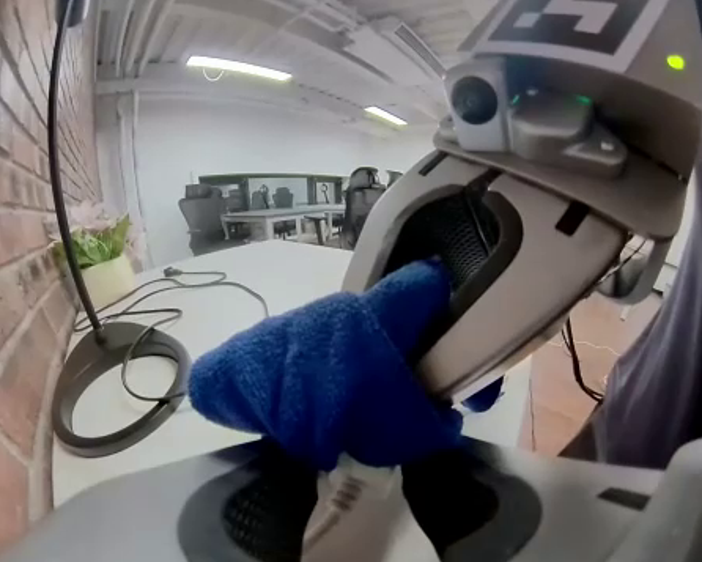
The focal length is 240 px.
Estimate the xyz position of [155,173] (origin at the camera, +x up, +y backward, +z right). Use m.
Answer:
(1.566, -2.696, -2.696)

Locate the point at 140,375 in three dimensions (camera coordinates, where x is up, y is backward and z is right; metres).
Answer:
(-0.085, -0.177, -0.206)

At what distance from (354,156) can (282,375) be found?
5873 mm

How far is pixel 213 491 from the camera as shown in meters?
0.04

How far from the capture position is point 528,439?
0.74 metres

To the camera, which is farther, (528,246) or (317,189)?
(317,189)

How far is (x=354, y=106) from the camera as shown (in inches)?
177.05

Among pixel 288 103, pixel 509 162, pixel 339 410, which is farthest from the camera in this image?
pixel 288 103

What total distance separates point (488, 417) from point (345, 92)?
524.6 centimetres

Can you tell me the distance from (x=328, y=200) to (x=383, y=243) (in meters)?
5.06

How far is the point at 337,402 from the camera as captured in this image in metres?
0.06

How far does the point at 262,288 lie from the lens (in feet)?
1.26

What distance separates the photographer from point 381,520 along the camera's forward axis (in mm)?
82

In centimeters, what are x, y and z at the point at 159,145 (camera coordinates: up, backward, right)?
(198.3, -266.5, -265.7)

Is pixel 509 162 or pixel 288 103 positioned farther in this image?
pixel 288 103

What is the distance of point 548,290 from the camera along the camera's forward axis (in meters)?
0.07

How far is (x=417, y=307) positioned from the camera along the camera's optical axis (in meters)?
0.09

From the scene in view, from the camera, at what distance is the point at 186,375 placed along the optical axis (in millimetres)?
171

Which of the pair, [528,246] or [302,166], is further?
[302,166]

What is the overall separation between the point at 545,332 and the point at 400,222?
80 millimetres

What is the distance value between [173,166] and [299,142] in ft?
7.51

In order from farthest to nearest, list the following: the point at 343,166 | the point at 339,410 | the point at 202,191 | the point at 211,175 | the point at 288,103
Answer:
the point at 343,166 → the point at 288,103 → the point at 211,175 → the point at 202,191 → the point at 339,410

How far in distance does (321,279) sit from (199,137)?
4099mm
